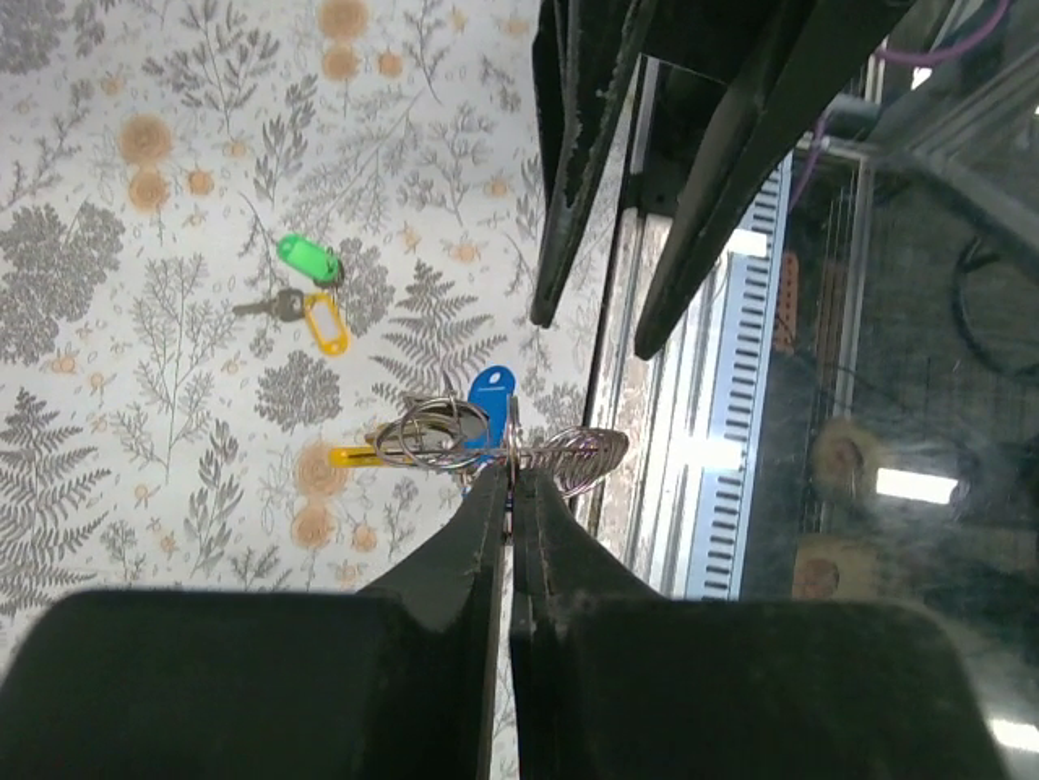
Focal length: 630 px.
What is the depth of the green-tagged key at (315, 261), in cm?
49.3
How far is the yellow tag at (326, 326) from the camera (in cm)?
47.7
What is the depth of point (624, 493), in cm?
46.6
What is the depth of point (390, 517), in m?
0.453
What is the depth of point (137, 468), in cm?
44.6
